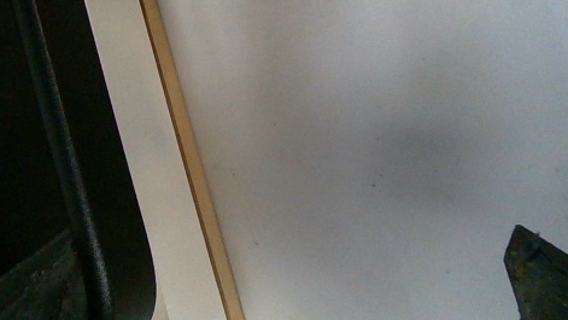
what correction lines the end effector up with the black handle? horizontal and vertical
5.2 cm to the left, then 3.2 cm up.
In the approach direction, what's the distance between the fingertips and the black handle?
Roughly 0.7 cm.
